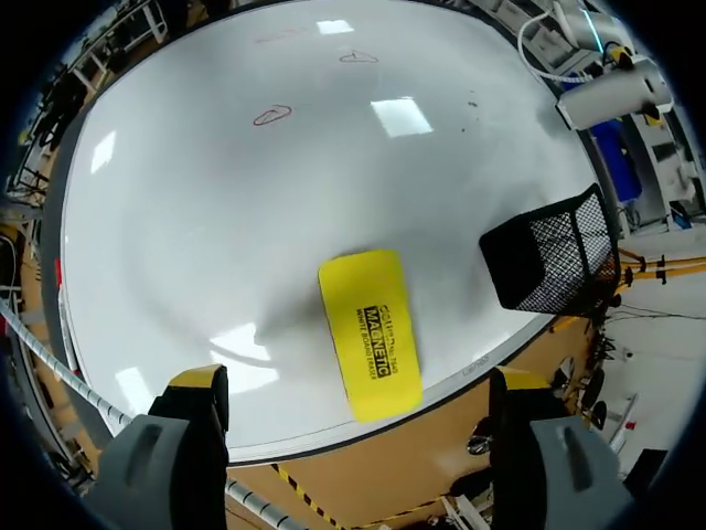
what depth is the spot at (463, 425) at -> 39.7 in.
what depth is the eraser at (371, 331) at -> 5.3 in.
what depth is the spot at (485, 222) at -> 7.1 in.
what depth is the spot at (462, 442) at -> 39.5 in.
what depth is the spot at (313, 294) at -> 6.1 in.
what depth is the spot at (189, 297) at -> 5.5 in.
